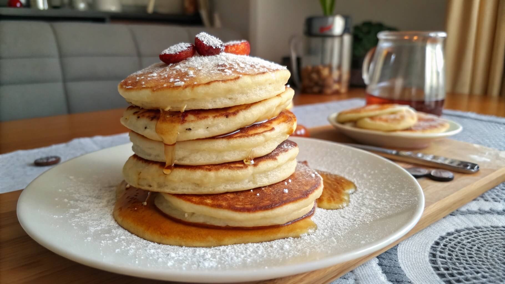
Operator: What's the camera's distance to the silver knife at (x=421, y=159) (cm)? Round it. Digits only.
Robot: 44
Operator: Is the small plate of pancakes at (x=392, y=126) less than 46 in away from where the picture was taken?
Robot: Yes.
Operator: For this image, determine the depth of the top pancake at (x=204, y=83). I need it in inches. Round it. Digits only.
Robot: 12
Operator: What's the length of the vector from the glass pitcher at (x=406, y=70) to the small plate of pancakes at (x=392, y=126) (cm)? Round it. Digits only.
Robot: 14
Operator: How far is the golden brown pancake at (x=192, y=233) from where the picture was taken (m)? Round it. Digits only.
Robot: 0.30
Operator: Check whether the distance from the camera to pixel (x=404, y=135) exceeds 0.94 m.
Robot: No.
